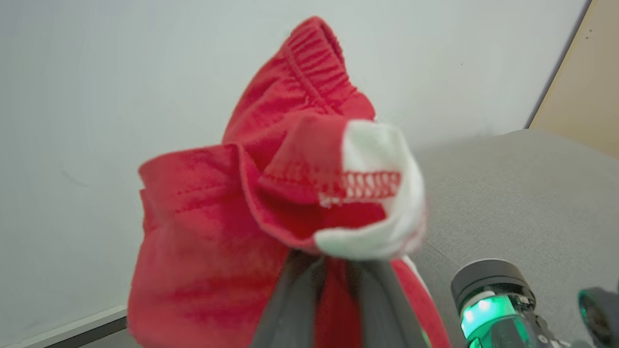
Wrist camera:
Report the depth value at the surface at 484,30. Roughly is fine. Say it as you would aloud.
eight hundred sixty-five millimetres
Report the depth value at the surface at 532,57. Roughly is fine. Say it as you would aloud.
one thousand one hundred forty-nine millimetres
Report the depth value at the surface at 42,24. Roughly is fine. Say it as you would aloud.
three hundred fifty-five millimetres
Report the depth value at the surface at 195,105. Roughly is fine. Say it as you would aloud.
five hundred three millimetres
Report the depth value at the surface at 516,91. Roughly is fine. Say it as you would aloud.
one thousand two hundred fourteen millimetres
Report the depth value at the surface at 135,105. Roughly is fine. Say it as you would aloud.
four hundred fifty-two millimetres
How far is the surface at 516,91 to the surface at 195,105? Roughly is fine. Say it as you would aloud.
one thousand three hundred twenty-seven millimetres
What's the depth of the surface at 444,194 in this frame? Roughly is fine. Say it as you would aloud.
five hundred seventy-seven millimetres
